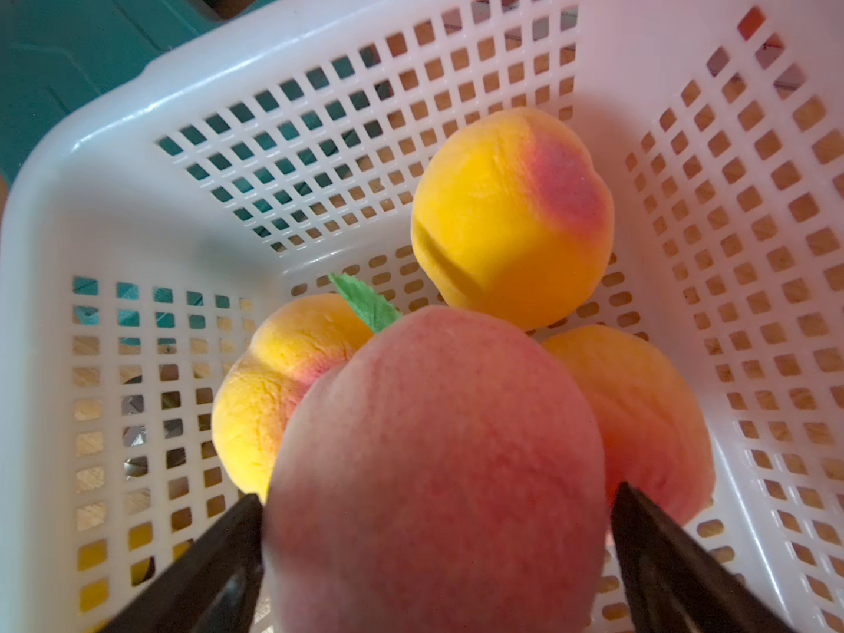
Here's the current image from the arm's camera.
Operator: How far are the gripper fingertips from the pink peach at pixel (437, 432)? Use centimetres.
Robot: Approximately 3.0 centimetres
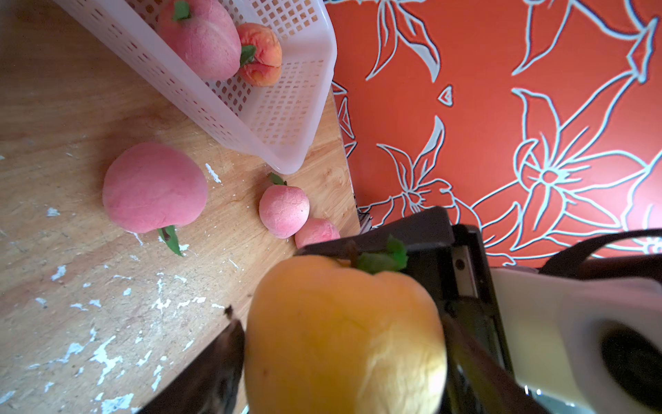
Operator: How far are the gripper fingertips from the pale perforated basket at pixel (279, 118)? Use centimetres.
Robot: Approximately 28.6 centimetres
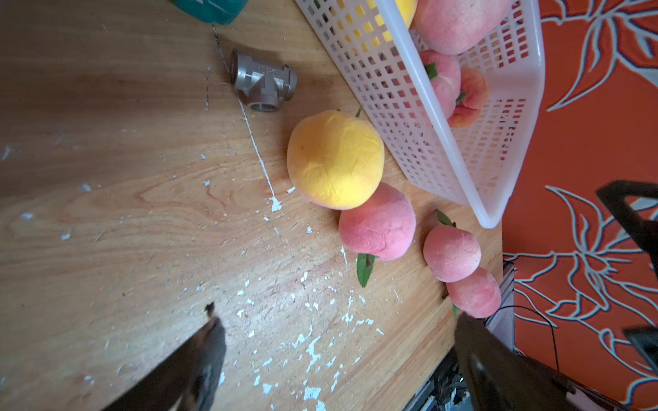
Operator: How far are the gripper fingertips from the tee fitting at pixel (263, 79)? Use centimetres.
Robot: Approximately 16.3 centimetres
